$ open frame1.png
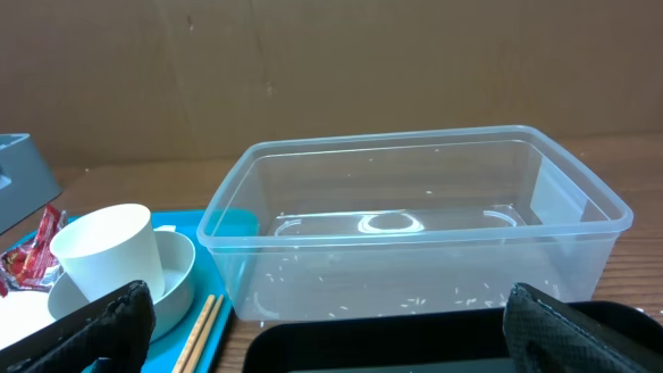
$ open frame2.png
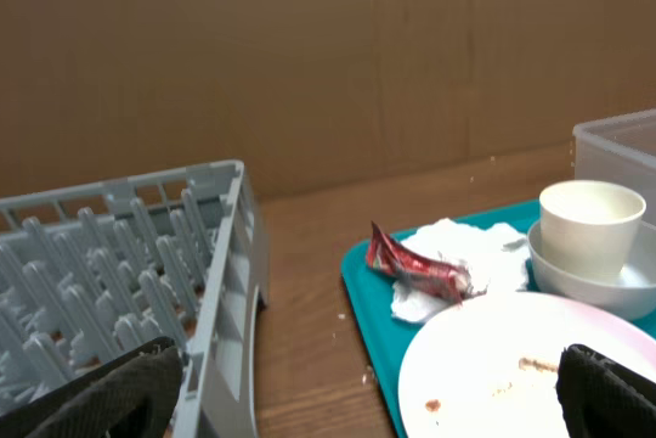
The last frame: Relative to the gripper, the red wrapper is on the right.
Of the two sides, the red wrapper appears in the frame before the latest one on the left.
